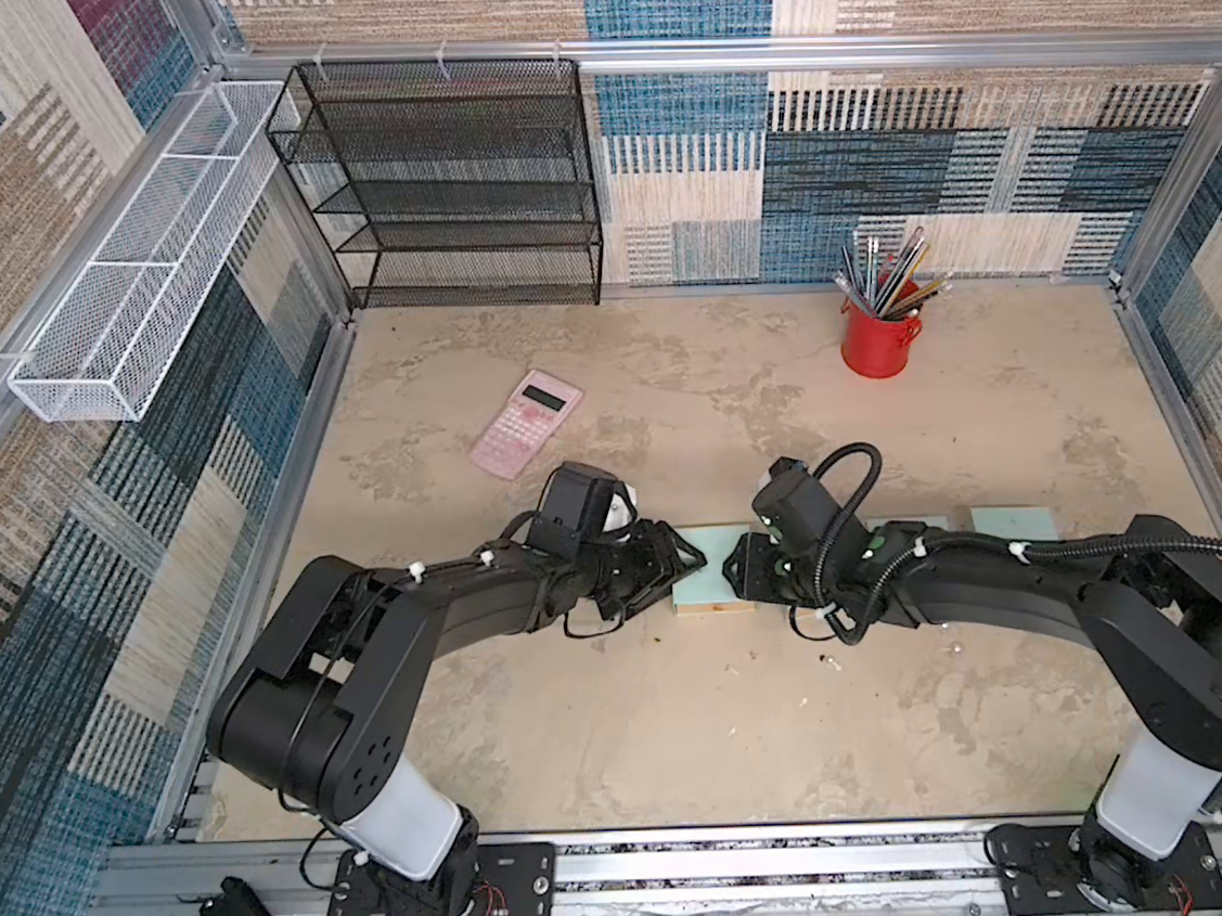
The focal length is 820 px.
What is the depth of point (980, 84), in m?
1.021
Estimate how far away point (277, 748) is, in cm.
45.6
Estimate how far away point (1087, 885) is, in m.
0.735
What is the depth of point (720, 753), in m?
0.834
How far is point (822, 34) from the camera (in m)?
0.960
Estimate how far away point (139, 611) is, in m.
0.820
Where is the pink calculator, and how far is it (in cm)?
(540, 404), 108.0 cm
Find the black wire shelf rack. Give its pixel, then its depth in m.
(432, 176), 1.101 m
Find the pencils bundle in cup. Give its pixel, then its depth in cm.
(888, 288), 109.0 cm
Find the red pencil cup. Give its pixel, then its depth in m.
(875, 347), 1.112 m
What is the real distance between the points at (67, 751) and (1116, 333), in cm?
129.9
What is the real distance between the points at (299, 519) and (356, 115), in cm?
50.8
